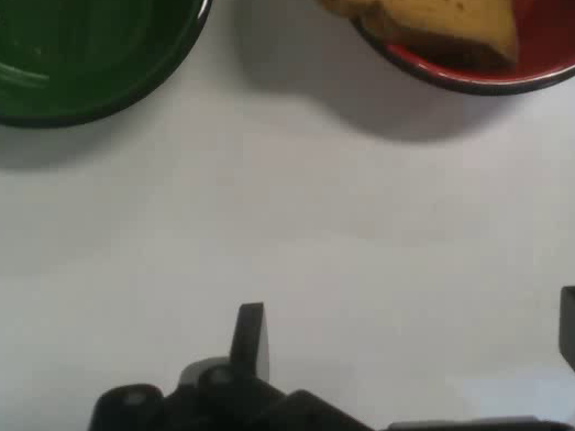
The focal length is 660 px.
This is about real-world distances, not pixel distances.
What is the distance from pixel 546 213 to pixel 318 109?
0.131m

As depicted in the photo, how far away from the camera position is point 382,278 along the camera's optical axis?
343 millimetres

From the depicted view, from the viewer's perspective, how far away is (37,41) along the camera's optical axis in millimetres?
331

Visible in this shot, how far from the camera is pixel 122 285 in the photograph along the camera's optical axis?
0.335 meters

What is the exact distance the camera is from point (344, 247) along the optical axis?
342 millimetres

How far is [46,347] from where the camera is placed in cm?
33.2

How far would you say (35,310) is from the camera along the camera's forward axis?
1.090 ft

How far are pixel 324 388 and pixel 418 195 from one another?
11.0 cm

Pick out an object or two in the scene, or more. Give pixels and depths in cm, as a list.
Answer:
- green bowl [55, 29]: 33.2 cm
- red plate [572, 17]: 32.1 cm

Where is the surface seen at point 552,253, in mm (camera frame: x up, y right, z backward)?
(-20, 138, -349)

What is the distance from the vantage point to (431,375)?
0.344 metres

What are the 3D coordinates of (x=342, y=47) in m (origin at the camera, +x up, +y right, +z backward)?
(0.087, 0.029, -0.344)

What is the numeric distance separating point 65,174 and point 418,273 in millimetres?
186

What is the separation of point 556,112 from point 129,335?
0.248 m

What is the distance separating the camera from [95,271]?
334 mm
